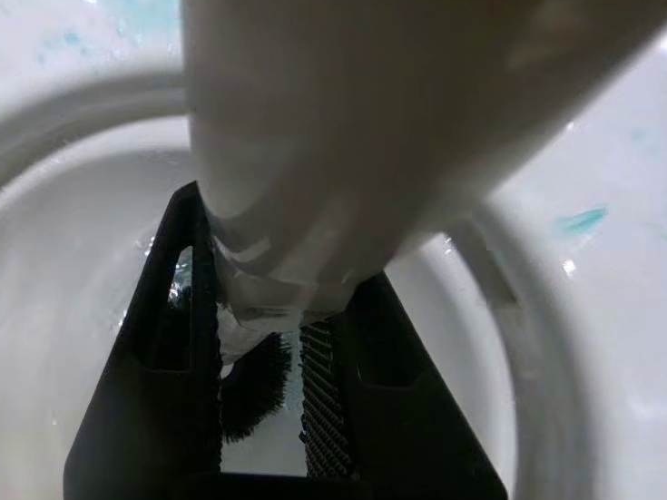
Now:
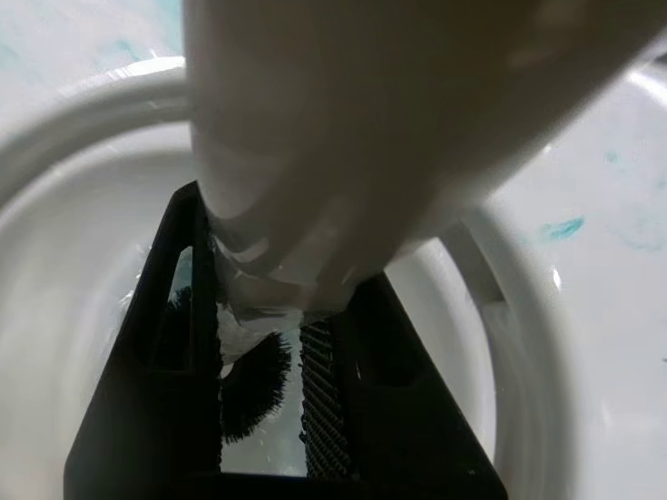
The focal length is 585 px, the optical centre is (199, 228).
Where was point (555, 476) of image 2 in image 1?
[585, 499]
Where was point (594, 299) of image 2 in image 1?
[622, 299]
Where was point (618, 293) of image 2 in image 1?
[650, 292]
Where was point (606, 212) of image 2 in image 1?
[632, 200]
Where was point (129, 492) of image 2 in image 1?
on the gripper
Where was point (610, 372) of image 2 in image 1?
[643, 382]
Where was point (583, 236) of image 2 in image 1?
[606, 228]
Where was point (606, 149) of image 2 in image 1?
[630, 127]
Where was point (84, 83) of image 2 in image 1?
[32, 83]
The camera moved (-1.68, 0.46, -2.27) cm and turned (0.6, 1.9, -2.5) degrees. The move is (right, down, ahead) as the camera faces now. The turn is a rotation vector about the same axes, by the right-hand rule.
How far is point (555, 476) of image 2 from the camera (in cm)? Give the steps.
Same point in image 1: (585, 499)
Lens distortion: too large to triangulate
Estimated depth: about 22.8 cm
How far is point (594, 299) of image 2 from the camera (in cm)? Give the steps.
Same point in image 1: (622, 299)
Lens distortion: small
Without the rotation = (622, 299) rotated by (-0.6, -1.9, 2.5) degrees = (590, 321)
Shift in y = 321 - 299 = 22 px
Pixels from centre = 321 - 228 = 93 px
Depth = (focal length * move down - pixels from centre * move ahead) / shift = (585 * 0.46 - 93 * (-2.27)) / 22 = (269.1 - (-211.11)) / 22 = 480.21 / 22 = 21.8 cm
